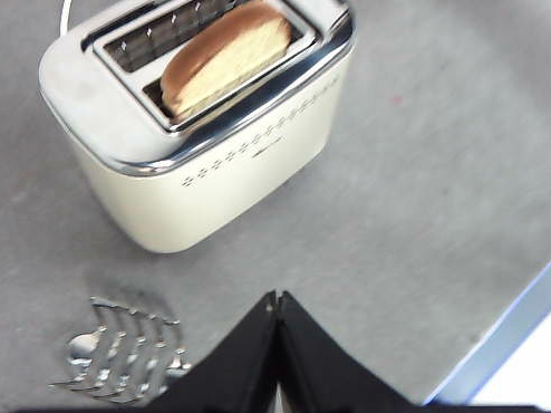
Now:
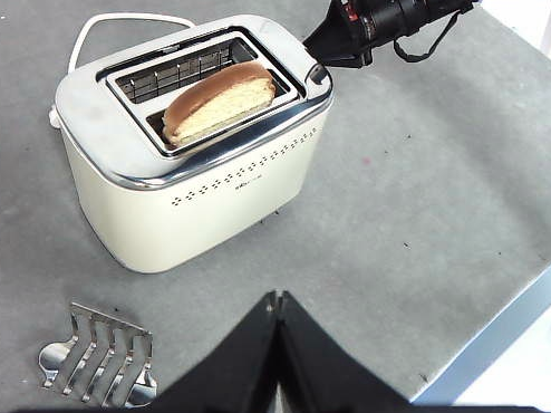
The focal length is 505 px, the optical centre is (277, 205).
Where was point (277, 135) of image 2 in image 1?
[294, 91]
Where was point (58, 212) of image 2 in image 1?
[68, 193]
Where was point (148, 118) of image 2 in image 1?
[146, 89]
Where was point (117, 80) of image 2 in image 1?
[106, 47]
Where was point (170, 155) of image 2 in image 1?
[174, 131]
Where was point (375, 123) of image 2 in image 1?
[404, 54]
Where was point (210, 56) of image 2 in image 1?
[209, 0]
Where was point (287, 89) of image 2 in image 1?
[302, 32]
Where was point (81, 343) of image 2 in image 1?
[109, 332]
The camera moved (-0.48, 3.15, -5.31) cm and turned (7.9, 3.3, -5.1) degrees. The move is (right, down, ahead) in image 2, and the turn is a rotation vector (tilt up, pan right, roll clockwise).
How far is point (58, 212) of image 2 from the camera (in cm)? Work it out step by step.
In image 1: (68, 193)
Lens distortion: small
Corrected for the turn = (68, 193) rotated by (-7.9, -3.3, 5.1) degrees = (31, 243)
Shift in y = 243 - 212 = 31 px
Pixels from centre = 243 - 205 = 38 px
Depth = (focal length * move down - pixels from centre * move ahead) / shift = (505 * 3.15 - 38 * (-5.31)) / 31 = (1590.75 - (-201.78)) / 31 = 1792.53 / 31 = 57.8 cm
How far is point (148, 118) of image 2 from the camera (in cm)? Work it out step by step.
In image 1: (146, 89)
Lens distortion: small
Corrected for the turn = (146, 89) rotated by (-7.9, -3.3, 5.1) degrees = (126, 147)
Shift in y = 147 - 118 = 29 px
Pixels from centre = 147 - 205 = -58 px
Depth = (focal length * move down - pixels from centre * move ahead) / shift = (505 * 3.15 - (-58) * (-5.31)) / 29 = (1590.75 - 307.98) / 29 = 1282.77 / 29 = 44.2 cm
